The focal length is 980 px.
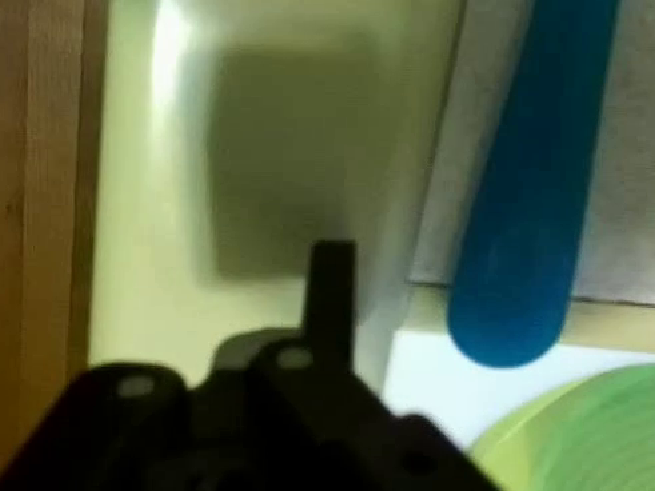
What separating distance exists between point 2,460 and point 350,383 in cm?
129.8

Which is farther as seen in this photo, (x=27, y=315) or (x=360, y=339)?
(x=27, y=315)

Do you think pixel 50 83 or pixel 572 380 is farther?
pixel 50 83

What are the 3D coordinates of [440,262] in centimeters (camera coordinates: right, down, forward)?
(2.1, 0.3, 18.2)

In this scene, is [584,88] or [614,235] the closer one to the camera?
[584,88]

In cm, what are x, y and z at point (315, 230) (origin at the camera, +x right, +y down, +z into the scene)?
(-0.2, -0.3, 16.9)

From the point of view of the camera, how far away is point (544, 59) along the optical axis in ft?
0.53

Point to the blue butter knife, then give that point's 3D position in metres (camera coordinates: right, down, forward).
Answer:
(580, 6), at (0.042, -0.039, 0.158)

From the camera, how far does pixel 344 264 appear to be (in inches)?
6.00

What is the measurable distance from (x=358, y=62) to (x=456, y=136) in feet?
0.08

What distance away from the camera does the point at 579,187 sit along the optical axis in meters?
0.17

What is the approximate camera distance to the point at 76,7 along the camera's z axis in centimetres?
103.8

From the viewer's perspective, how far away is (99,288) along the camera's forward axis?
17.5 centimetres

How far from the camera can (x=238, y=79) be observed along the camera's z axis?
6.14 inches

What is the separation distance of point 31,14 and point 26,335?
408 mm

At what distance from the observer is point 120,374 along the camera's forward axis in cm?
11.7

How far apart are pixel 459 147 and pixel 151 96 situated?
0.176 feet

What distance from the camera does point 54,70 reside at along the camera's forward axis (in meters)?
1.07
